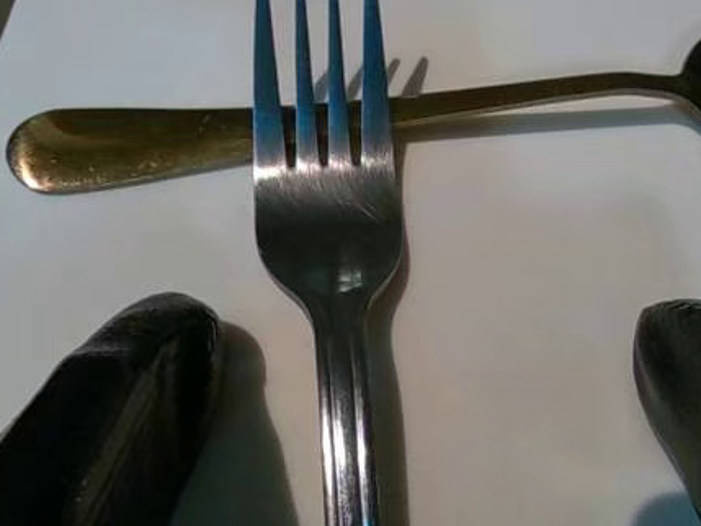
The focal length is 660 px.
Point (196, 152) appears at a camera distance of 11.8 centimeters.
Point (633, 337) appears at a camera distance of 10.2 centimeters.
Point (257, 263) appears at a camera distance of 11.3 centimeters.
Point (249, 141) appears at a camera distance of 11.8 centimeters.
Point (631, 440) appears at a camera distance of 9.5 centimeters.
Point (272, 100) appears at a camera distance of 11.6 centimeters.
